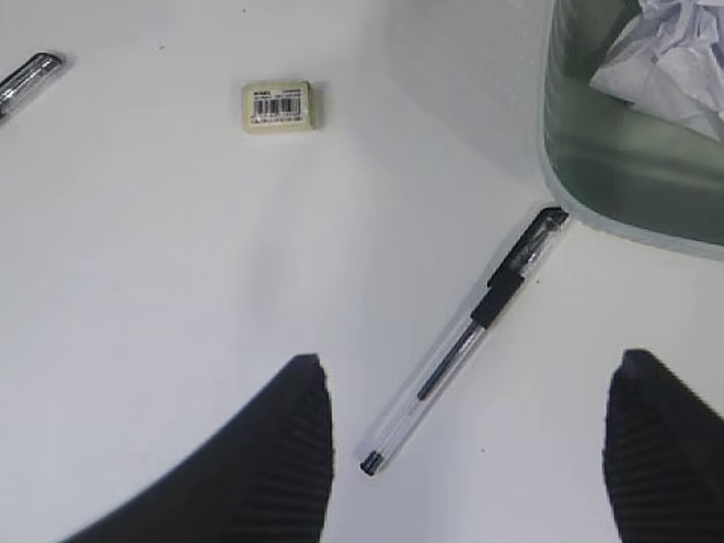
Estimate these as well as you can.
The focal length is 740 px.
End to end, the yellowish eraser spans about 0.034m.
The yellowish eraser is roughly 0.024m across.
